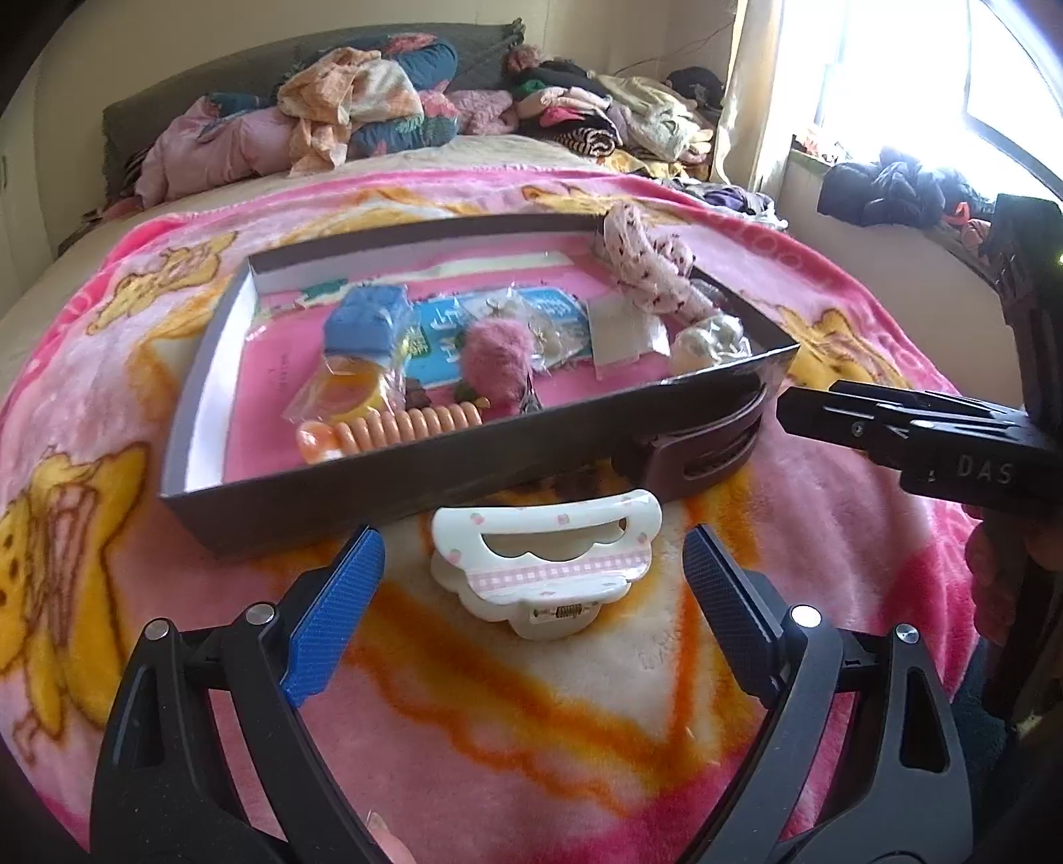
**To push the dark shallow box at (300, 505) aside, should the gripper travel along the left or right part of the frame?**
Left

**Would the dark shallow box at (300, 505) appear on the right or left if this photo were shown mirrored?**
Right

